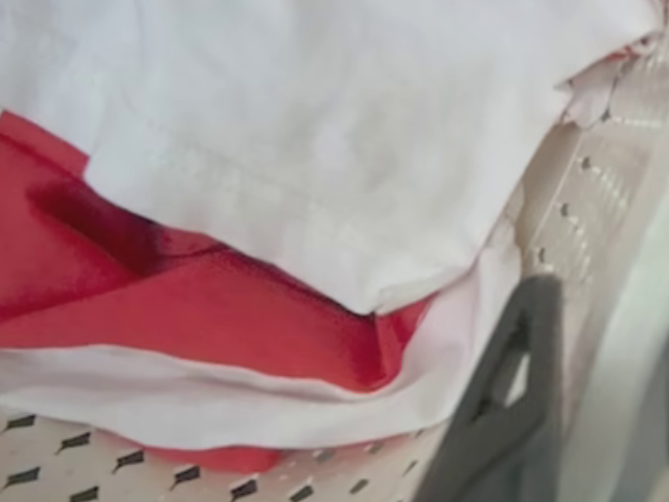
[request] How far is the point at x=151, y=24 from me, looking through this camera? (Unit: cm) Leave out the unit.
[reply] 21.0
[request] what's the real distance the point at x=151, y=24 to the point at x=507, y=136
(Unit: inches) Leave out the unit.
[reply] 3.3
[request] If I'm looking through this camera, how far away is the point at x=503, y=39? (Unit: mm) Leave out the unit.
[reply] 201
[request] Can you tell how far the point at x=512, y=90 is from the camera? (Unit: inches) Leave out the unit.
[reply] 8.1
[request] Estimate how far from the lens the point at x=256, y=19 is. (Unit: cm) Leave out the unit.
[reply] 20.7
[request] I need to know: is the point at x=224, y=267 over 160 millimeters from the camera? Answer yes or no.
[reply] yes
